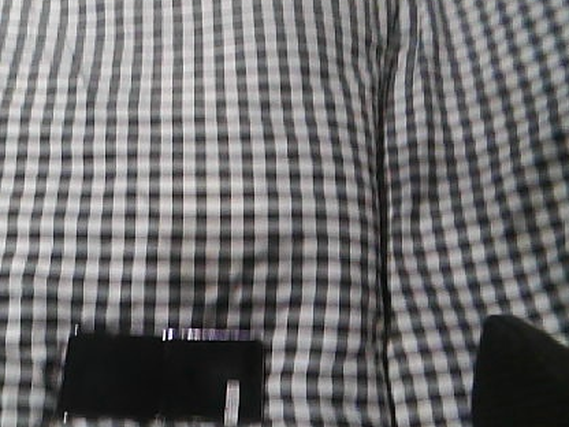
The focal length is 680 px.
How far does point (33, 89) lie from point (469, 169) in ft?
1.48

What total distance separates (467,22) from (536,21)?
7.9cm

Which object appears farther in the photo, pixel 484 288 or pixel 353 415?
pixel 484 288

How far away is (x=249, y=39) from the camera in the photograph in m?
0.70

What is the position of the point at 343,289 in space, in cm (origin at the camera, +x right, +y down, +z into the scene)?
(5.1, 6.5, 58.9)

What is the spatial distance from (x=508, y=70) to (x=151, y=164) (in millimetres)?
387

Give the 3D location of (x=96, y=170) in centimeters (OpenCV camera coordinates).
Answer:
(-17.6, -4.0, 62.1)

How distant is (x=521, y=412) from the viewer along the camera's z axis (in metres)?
0.11

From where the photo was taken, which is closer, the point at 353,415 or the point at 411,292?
the point at 353,415

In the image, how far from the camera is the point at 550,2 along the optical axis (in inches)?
28.39

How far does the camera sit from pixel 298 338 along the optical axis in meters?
0.58

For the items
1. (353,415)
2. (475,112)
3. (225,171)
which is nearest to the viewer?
(353,415)

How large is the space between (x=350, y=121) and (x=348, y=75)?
0.06 m

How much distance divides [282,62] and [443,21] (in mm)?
223

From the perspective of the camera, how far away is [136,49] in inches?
27.25

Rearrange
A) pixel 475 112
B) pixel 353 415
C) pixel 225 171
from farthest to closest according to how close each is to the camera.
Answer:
pixel 475 112 > pixel 225 171 > pixel 353 415

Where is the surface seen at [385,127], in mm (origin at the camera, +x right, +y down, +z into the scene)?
(106, -91, 729)

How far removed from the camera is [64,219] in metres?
0.60

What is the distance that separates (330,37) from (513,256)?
285 mm

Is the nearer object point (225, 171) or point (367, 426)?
point (367, 426)

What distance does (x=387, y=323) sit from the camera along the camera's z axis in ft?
2.09

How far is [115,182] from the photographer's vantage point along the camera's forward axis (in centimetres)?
61.5

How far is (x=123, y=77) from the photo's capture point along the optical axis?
0.67m
